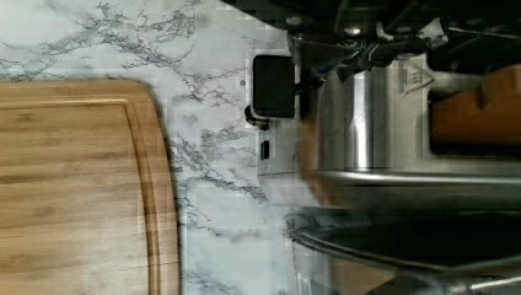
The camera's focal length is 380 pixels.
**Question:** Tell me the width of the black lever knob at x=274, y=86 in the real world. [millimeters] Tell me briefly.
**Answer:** The width of the black lever knob at x=274, y=86 is 25 millimeters.

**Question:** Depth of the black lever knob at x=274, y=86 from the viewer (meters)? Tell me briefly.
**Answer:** From the lens, the black lever knob at x=274, y=86 is about 0.227 meters away.

